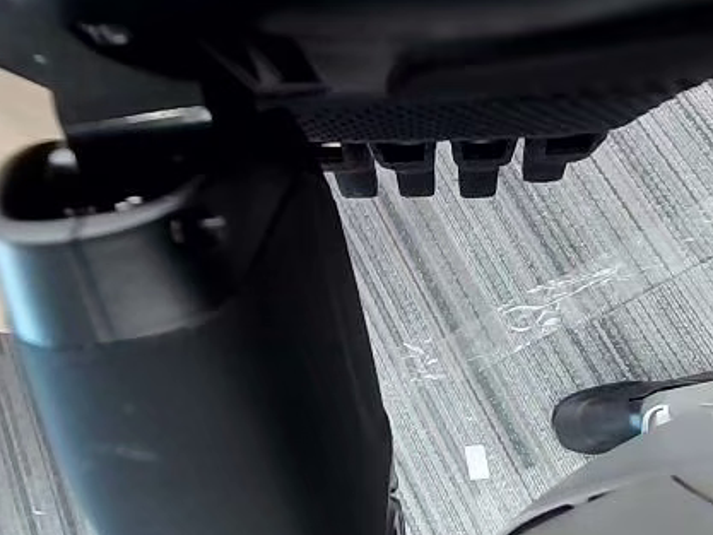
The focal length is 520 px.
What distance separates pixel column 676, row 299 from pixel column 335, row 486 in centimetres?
61.1

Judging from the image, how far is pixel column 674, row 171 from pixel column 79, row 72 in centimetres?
66.5

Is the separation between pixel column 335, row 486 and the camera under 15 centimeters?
Yes

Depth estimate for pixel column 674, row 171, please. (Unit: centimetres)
57.2

